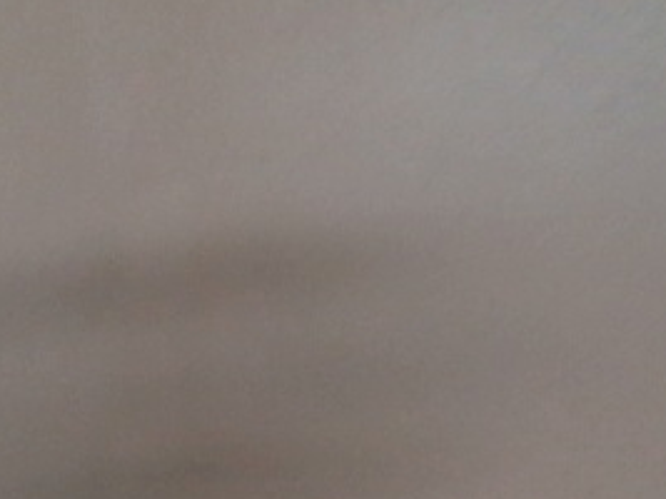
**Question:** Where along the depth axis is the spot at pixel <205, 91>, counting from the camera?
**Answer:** 439 millimeters

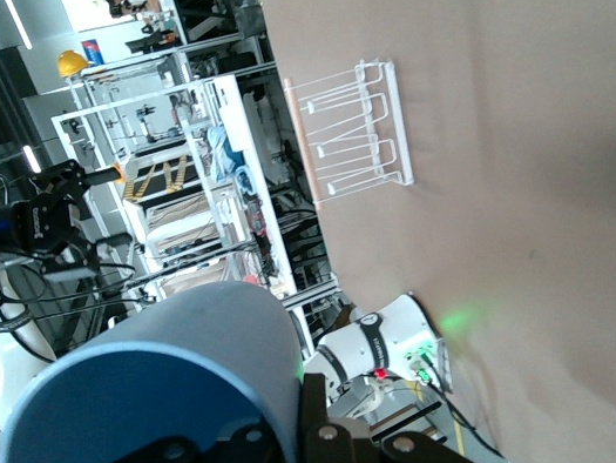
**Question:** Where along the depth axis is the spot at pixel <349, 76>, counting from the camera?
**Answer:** 1014 millimeters

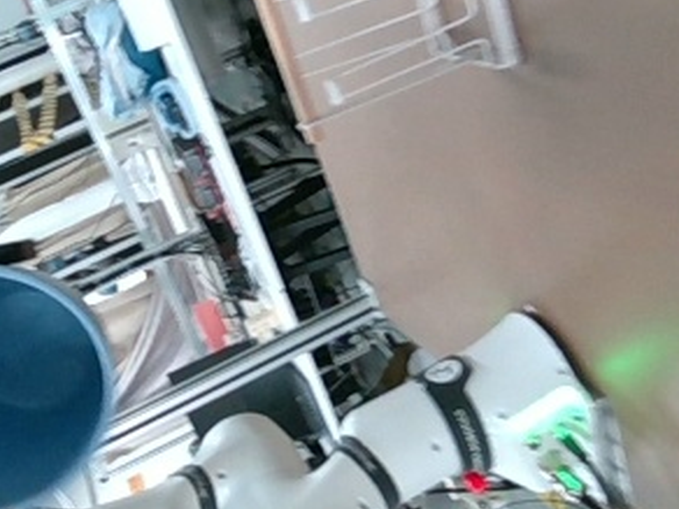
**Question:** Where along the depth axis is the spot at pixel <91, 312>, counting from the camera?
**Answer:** 273 millimeters

